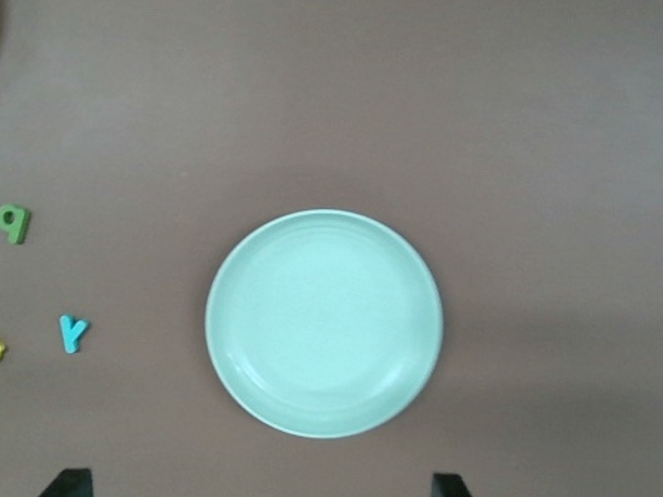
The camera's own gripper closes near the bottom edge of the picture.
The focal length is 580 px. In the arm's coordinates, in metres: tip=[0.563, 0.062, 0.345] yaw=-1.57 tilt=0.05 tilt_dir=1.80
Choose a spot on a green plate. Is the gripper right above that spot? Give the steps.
Green plate: pixel (325, 321)
Spot straight below the gripper: (306, 295)
Error right in the image ≈ 0.017 m
Error up in the image ≈ -0.023 m
Image right, in the arm's axes = (cos(yaw), sin(yaw)) = (cos(-1.57), sin(-1.57)) = (0.001, -1.000)
Image up, in the arm's axes = (-sin(yaw), cos(yaw)) = (1.000, 0.001)
Move = error right × image right + error up × image up = 0.017 × (0.001, -1.000) + (-0.023) × (1.000, 0.001) = (-0.023, -0.017) m
Goal = tip + move = (0.563, 0.062) + (-0.023, -0.017) = (0.540, 0.045) m
Distance to move = √((-0.023)² + (-0.017)²) = 0.029 m
Lined up (within 0.02 m)? 0.029 ≥ 0.02, so no
